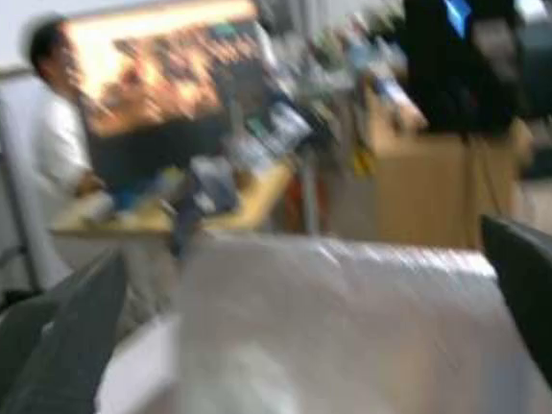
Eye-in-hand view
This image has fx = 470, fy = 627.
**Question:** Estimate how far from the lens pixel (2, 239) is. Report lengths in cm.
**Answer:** Approx. 284.6 cm

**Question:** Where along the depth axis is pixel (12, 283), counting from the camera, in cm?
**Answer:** Approx. 287.0 cm

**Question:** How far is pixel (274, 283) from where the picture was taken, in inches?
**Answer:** Approx. 14.0 in

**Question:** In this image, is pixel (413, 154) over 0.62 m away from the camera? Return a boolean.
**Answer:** True

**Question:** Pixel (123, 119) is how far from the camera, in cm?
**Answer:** Approx. 132.7 cm

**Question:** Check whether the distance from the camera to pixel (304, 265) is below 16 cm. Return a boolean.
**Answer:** False

